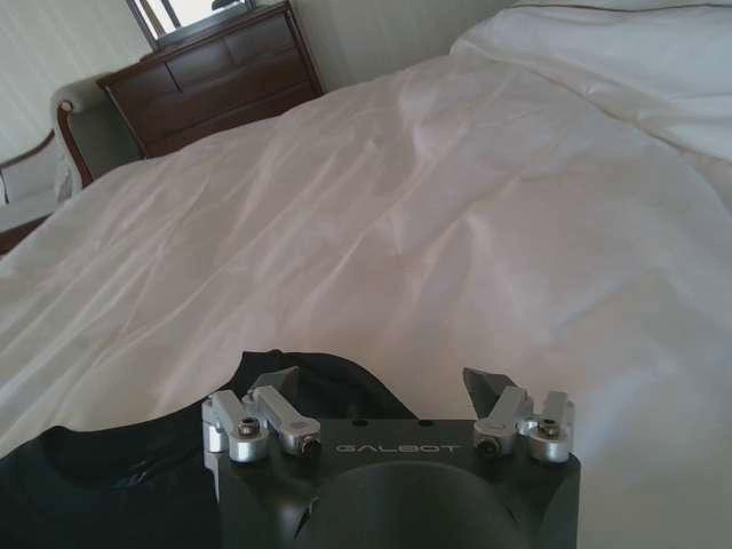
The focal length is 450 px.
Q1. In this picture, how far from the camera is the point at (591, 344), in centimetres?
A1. ~27.0 cm

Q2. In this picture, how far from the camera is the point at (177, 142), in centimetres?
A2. ~261.7 cm

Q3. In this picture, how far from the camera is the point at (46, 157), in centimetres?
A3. ~292.5 cm

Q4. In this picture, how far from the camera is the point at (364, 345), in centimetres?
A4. ~33.5 cm

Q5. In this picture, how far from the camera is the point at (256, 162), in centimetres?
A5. ~83.7 cm

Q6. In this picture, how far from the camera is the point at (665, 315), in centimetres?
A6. ~26.8 cm

